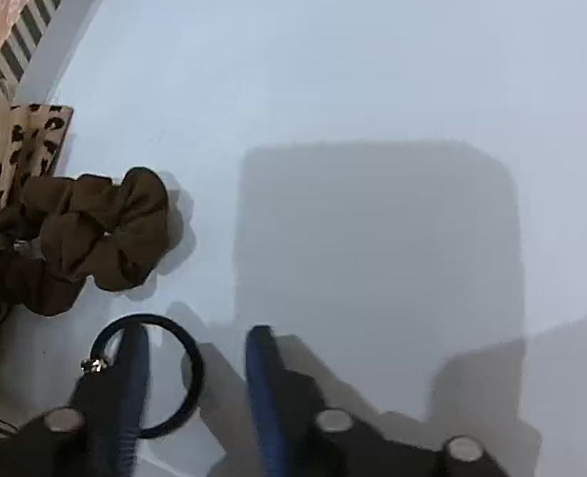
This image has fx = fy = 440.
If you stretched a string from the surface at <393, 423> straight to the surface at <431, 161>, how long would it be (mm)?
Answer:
The distance is about 81 millimetres.
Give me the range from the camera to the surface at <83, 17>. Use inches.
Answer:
It's about 7.8 inches away.
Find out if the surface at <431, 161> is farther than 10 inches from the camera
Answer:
no
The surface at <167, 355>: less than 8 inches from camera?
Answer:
yes
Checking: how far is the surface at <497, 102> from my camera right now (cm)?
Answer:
It's 13.7 centimetres away.
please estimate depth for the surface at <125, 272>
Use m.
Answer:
Close to 0.139 metres.
